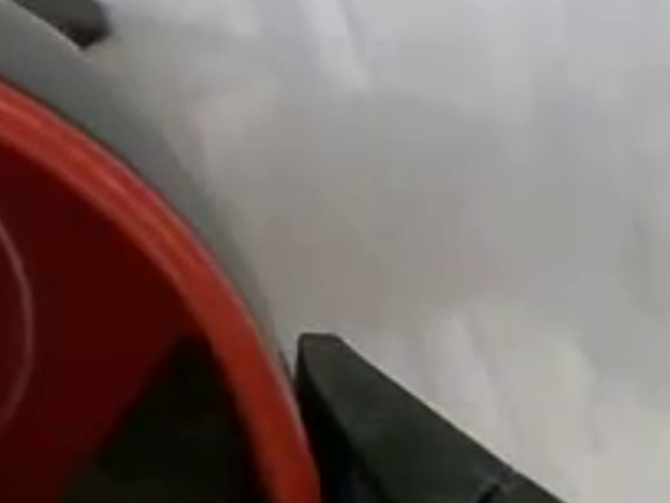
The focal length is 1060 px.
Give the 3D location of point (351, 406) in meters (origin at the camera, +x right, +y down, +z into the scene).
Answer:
(0.001, 0.013, 0.089)

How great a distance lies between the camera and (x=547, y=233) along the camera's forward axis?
0.872 feet

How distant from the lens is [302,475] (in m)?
0.078

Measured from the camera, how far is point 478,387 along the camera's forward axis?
27.2cm

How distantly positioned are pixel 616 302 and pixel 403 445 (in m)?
0.192

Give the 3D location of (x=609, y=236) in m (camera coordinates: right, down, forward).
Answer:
(0.063, -0.004, 0.263)

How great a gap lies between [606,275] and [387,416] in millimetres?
186

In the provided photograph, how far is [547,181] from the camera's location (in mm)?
265

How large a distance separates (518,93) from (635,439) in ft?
0.285

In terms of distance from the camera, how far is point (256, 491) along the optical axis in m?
0.078

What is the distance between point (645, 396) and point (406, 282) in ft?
0.201

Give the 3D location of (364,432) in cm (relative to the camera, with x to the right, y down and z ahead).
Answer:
(0.2, 1.4, 8.4)

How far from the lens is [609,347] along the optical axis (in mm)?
265

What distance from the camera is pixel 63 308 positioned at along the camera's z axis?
125mm

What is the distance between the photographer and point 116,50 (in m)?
0.285

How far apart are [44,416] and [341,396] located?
5.6cm

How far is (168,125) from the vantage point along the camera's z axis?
0.931ft

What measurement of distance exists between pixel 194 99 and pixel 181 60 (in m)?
0.011
